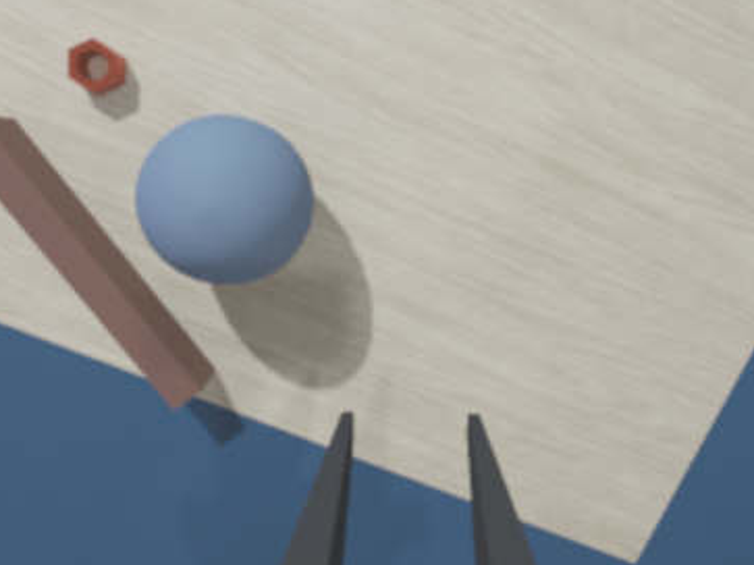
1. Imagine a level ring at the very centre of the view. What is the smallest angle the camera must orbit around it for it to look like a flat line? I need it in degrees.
76 degrees
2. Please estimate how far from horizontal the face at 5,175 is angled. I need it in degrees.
0 degrees
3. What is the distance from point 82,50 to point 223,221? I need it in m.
0.11m
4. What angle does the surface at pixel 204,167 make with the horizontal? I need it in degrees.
25 degrees
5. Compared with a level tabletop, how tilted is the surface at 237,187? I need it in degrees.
23 degrees
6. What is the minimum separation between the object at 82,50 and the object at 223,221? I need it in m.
0.04m
